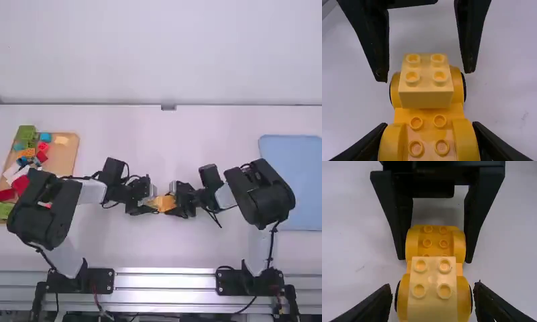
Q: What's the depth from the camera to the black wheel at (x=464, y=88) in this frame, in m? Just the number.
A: 0.107
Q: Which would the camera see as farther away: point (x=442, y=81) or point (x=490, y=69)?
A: point (x=490, y=69)
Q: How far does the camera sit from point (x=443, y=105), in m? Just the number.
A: 0.088
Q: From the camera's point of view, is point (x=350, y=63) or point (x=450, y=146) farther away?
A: point (x=350, y=63)
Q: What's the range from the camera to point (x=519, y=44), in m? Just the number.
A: 0.157
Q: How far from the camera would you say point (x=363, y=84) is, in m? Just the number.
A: 0.150
